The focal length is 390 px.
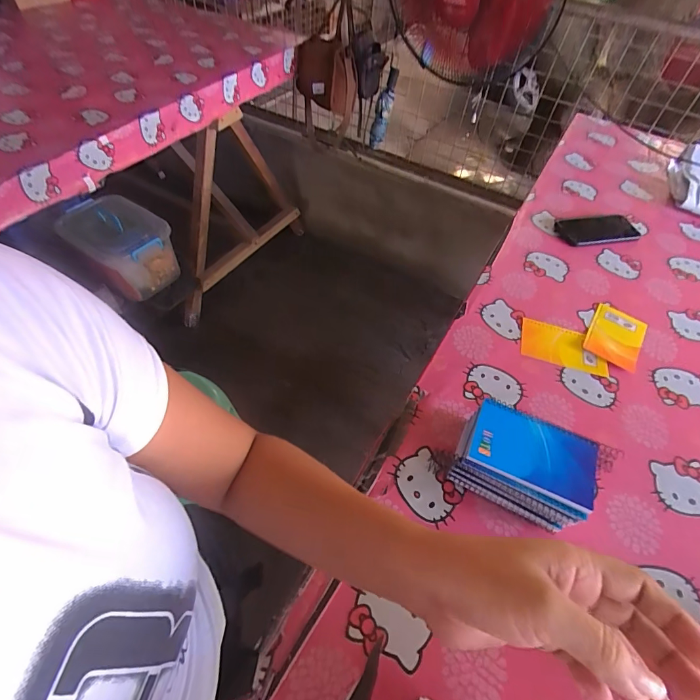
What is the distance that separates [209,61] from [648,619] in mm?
1576

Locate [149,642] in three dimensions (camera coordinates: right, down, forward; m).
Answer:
(-0.096, 0.139, 0.188)

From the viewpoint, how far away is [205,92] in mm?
1137

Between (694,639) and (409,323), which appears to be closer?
(694,639)

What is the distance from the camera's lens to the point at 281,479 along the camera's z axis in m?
0.30

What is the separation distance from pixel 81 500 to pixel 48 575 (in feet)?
0.09

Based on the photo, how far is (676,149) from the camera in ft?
3.53

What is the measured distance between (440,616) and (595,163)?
112.4 centimetres

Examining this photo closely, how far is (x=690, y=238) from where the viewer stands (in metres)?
0.83

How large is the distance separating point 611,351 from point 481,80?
1.04 metres

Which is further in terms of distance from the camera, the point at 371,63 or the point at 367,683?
the point at 371,63

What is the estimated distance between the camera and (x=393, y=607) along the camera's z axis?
0.40 metres

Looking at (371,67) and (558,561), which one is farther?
(371,67)

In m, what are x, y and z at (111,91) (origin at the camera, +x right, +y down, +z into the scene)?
(-0.645, -0.699, 1.072)

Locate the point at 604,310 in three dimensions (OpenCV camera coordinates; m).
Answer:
(0.438, -0.067, 0.676)

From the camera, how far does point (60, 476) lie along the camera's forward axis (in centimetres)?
16.8

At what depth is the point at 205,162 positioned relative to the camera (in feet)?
4.44

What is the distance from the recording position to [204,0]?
1.74 metres

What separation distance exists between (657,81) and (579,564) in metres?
1.50

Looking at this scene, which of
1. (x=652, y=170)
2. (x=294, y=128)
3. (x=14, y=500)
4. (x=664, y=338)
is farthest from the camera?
(x=294, y=128)

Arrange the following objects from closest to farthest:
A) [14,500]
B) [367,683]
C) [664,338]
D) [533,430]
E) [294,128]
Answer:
1. [14,500]
2. [367,683]
3. [533,430]
4. [664,338]
5. [294,128]

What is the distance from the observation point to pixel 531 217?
825 mm

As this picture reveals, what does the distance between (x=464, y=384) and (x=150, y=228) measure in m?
1.16
